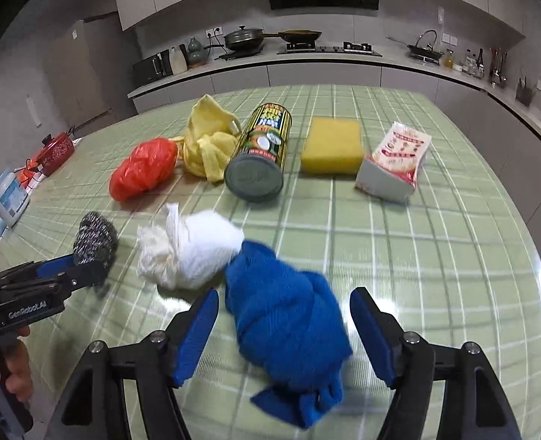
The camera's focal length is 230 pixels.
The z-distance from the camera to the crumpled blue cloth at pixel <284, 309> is 10.4 centimetres.
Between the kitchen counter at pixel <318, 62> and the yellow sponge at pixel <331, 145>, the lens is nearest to the yellow sponge.
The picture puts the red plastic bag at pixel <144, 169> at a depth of 21.3 centimetres.
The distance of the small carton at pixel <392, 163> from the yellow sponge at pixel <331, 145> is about 6.6 centimetres.
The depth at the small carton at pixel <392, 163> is 18.6 centimetres.
